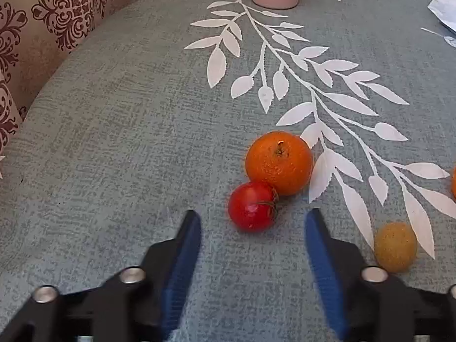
The breadth of the large orange seen at (279, 158) is about 0.037 m.
